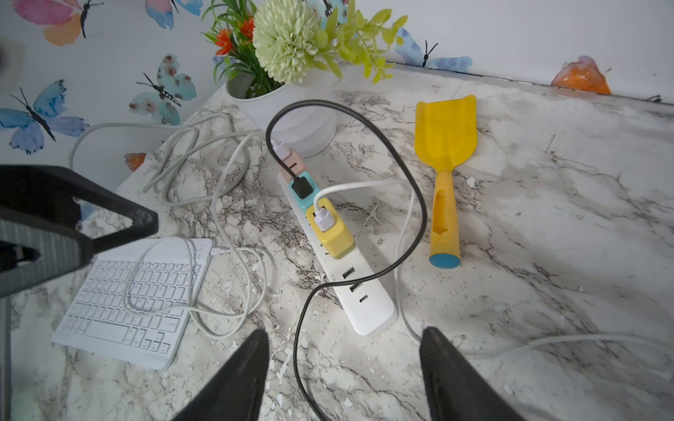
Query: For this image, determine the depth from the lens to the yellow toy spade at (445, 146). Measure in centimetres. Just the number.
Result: 28.5
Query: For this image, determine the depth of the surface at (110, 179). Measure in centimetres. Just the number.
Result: 54.1
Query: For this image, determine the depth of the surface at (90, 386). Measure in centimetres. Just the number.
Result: 29.1
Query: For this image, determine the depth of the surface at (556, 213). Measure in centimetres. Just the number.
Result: 21.9
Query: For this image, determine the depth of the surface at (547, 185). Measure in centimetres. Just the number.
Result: 23.3
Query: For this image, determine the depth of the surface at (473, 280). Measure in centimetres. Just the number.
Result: 21.5
